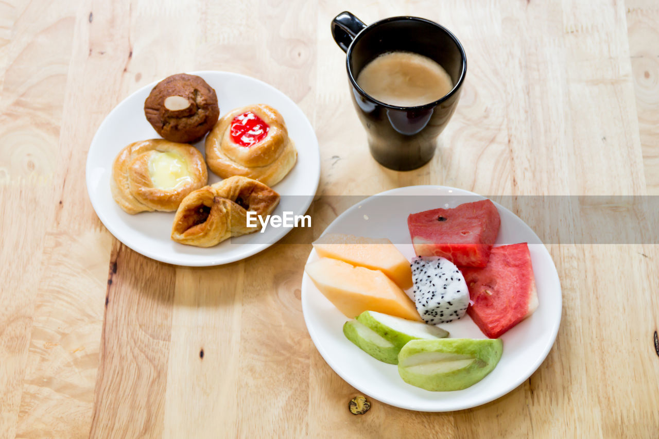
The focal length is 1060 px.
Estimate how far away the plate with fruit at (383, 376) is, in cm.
80.6
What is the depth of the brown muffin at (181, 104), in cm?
87.0
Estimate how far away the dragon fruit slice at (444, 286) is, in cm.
80.4
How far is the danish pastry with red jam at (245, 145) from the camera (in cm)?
87.3
